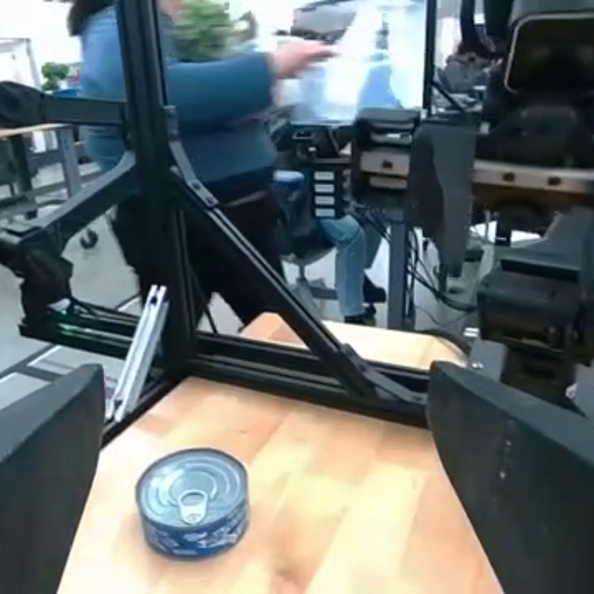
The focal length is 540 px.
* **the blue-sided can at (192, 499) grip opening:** 8.0 cm.
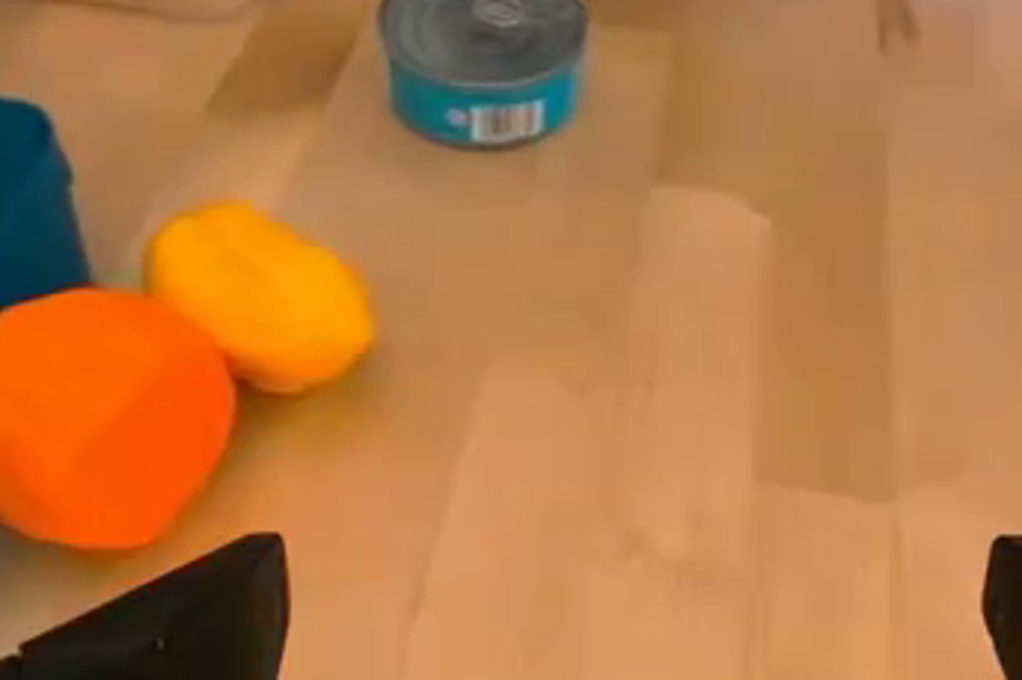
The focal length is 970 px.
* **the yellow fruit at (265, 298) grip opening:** 4.6 cm.
